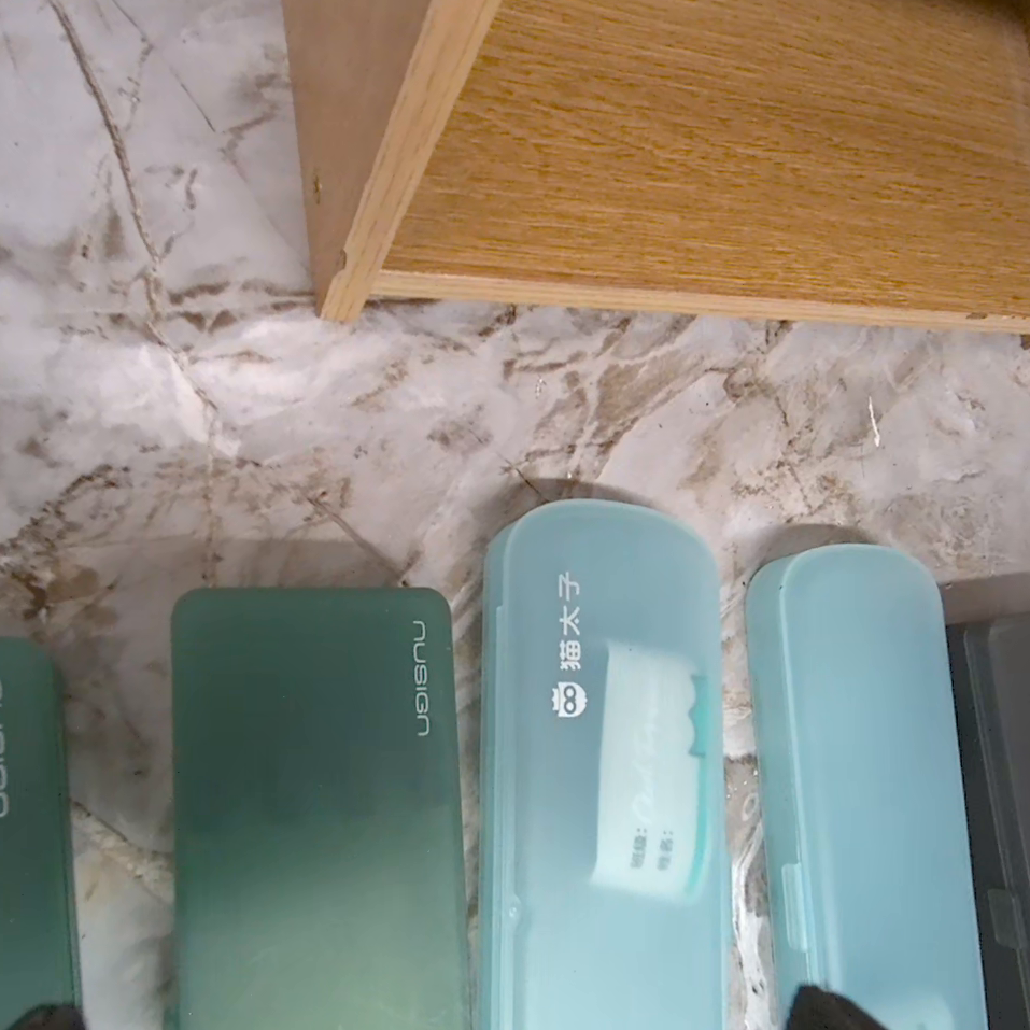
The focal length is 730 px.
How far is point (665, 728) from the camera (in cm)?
21.3
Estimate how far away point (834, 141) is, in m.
0.257
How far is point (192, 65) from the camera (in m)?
0.203
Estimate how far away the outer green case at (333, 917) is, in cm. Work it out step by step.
Physical size ~ 6.7 cm
Endpoints: (176, 922), (466, 913)
Size in the image = sqrt((466 - 176)**2 + (922 - 913)**2) = 290 px
Distance = focal length * physical size / size in the image = 730 * 6.7 / 290 = 16.9 cm
